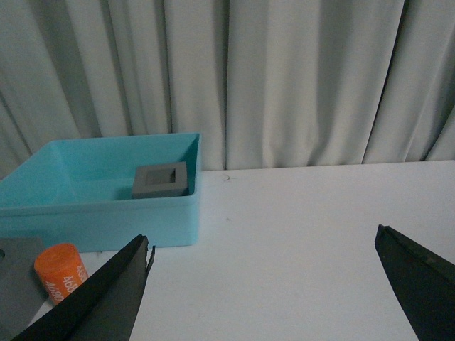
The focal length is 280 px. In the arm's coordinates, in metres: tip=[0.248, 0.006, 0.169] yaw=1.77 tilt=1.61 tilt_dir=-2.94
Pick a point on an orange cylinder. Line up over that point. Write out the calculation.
Orange cylinder: pixel (60, 279)
Spot straight below the gripper: below the picture
Gap right in the picture ≈ -0.211 m
Gap up in the picture ≈ 0.154 m
Picture right, in the arm's axes = (cos(yaw), sin(yaw)) = (cos(1.77), sin(1.77)) = (-0.198, 0.980)
Picture up, in the arm's axes = (-sin(yaw), cos(yaw)) = (-0.980, -0.198)
Move = gap right · picture right + gap up · picture up = -0.211 · (-0.198, 0.980) + 0.154 · (-0.980, -0.198) = (-0.109, -0.237) m
Target = tip + move = (0.248, 0.006) + (-0.109, -0.237) = (0.139, -0.231) m
Distance to move = √((-0.109)² + (-0.237)²) = 0.261 m
Already lined up (within 0.02 m)? 0.261 ≥ 0.02, so no
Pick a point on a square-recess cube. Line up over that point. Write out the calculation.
Square-recess cube: pixel (161, 180)
Spot straight below the gripper: below the picture
Gap right in the picture ≈ -0.130 m
Gap up in the picture ≈ 0.351 m
Picture right, in the arm's axes = (cos(yaw), sin(yaw)) = (cos(1.77), sin(1.77)) = (-0.198, 0.980)
Picture up, in the arm's axes = (-sin(yaw), cos(yaw)) = (-0.980, -0.198)
Move = gap right · picture right + gap up · picture up = -0.130 · (-0.198, 0.980) + 0.351 · (-0.980, -0.198) = (-0.318, -0.197) m
Target = tip + move = (0.248, 0.006) + (-0.318, -0.197) = (-0.070, -0.191) m
Distance to move = √((-0.318)² + (-0.197)²) = 0.374 m
Already lined up (within 0.02 m)? 0.374 ≥ 0.02, so no
